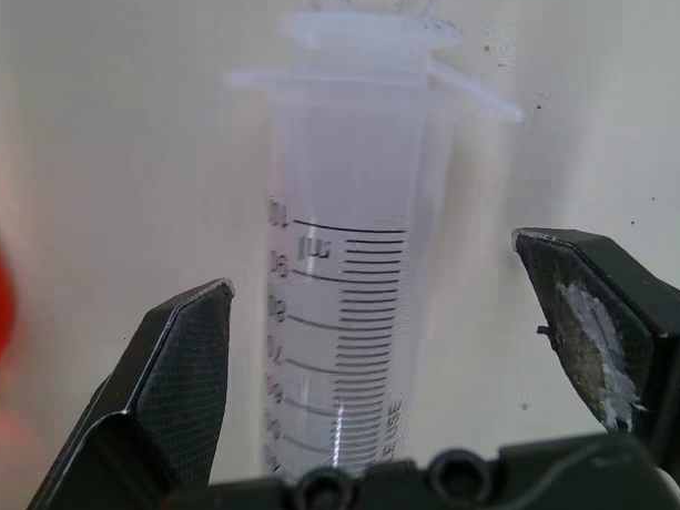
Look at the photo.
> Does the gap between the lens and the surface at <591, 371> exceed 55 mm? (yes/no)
yes
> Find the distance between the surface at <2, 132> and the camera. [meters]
0.112
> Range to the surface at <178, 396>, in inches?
2.8
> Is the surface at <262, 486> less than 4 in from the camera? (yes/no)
yes
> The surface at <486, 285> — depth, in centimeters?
11.4
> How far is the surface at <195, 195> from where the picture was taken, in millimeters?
111
